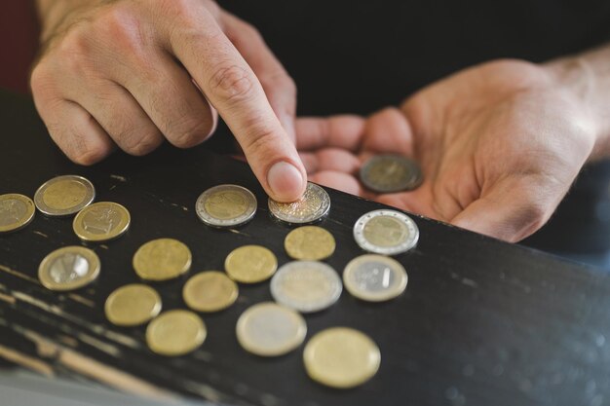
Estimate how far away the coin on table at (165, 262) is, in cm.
33.0
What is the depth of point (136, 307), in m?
0.313
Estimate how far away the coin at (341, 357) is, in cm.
29.4
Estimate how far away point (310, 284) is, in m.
0.317
